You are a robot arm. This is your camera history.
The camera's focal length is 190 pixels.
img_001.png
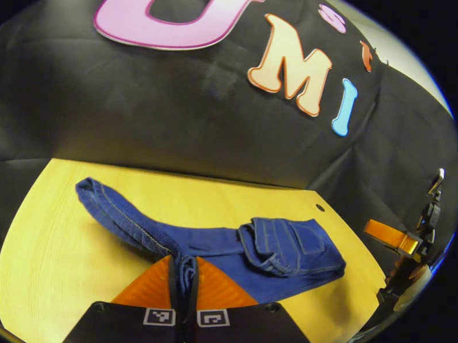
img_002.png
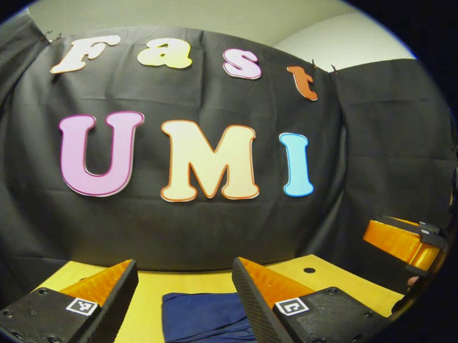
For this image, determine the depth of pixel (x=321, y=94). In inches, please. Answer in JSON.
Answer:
{"estimate_in": 34.7}
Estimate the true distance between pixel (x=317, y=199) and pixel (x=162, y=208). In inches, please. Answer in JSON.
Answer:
{"estimate_in": 27.1}
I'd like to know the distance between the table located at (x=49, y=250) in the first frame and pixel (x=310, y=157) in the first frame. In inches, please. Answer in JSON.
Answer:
{"estimate_in": 33.0}
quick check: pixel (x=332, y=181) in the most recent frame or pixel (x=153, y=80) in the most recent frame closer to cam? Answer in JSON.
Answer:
{"estimate": "pixel (x=153, y=80) in the most recent frame"}
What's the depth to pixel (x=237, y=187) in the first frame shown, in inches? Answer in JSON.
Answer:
{"estimate_in": 22.5}
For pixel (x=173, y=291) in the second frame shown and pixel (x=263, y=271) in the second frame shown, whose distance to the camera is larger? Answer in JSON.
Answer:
{"estimate": "pixel (x=173, y=291) in the second frame shown"}
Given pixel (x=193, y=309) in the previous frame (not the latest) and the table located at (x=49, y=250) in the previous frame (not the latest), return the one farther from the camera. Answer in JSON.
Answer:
{"estimate": "table located at (x=49, y=250) in the previous frame (not the latest)"}
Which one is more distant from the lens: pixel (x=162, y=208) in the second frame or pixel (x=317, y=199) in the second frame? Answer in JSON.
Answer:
{"estimate": "pixel (x=317, y=199) in the second frame"}
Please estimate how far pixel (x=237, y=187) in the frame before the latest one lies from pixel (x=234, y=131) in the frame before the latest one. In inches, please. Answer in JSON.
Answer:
{"estimate_in": 7.9}
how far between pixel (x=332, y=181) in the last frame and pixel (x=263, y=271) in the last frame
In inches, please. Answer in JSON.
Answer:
{"estimate_in": 35.7}
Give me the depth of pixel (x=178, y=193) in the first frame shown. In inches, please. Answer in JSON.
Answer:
{"estimate_in": 16.4}
